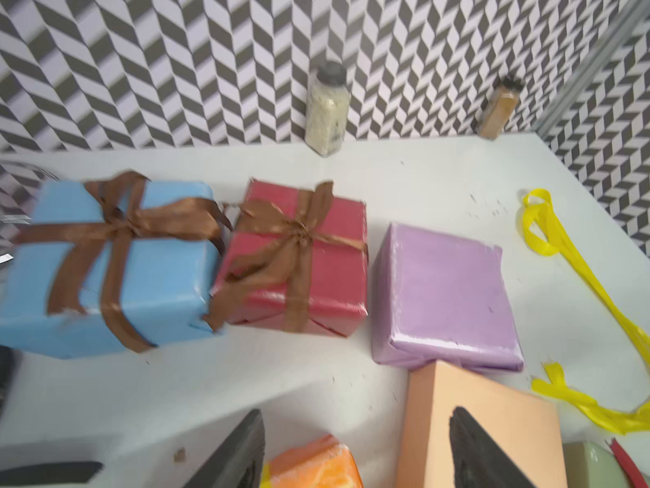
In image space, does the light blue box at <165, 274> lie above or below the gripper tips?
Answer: The light blue box at <165, 274> appears above the gripper tips in the 2D image.
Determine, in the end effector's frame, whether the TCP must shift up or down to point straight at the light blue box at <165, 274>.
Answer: In the gripper's own frame, the vertical direction toward the light blue box at <165, 274> is down.
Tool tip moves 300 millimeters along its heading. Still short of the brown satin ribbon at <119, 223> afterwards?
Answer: no
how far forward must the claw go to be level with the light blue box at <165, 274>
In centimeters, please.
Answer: Along the gripper's pointing direction, the light blue box at <165, 274> lies ahead of the fingertips by 13 centimeters.
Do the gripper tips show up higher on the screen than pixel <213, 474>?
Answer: Yes.
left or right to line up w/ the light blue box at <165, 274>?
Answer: The light blue box at <165, 274> lies to the gripper's left.
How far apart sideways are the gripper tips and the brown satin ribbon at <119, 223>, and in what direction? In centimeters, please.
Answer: The TCP must translate sideways to align with the brown satin ribbon at <119, 223>, by 19 centimeters to the left.
